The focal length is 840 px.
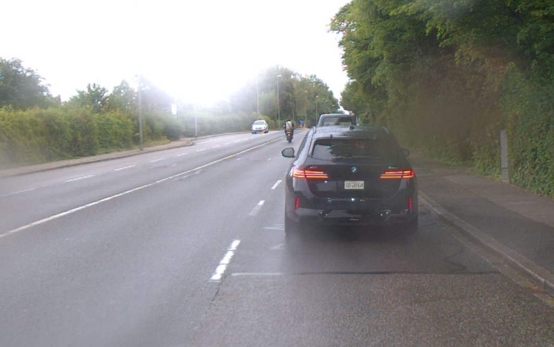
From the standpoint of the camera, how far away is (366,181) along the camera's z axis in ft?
34.9

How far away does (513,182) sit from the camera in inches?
722

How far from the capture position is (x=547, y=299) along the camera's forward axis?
743 cm

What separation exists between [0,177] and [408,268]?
69.7 feet

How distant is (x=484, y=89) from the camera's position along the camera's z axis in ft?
91.7

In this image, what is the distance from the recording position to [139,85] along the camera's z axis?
52.8 meters

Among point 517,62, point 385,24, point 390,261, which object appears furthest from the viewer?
point 385,24

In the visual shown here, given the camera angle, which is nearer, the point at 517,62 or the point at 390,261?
the point at 390,261

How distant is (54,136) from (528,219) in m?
31.5

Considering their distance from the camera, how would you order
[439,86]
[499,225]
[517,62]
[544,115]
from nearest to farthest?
1. [499,225]
2. [544,115]
3. [517,62]
4. [439,86]

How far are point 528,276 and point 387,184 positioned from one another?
2.58m

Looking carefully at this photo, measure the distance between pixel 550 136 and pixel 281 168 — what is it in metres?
6.41

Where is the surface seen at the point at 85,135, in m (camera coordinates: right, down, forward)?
(-10.18, -1.98, 45.66)

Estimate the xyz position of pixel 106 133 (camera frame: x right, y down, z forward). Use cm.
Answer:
(-1002, -224, 5014)

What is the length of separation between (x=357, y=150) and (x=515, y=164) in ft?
27.4

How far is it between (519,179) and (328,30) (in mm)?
58142

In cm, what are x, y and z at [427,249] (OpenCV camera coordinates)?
(190, 92, 1058)

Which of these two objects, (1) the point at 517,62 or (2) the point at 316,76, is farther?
(1) the point at 517,62

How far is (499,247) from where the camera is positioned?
33.1ft

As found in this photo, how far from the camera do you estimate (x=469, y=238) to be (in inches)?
443

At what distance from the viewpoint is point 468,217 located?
42.4ft

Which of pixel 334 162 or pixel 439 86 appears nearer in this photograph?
pixel 334 162

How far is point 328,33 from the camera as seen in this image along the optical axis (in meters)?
74.8
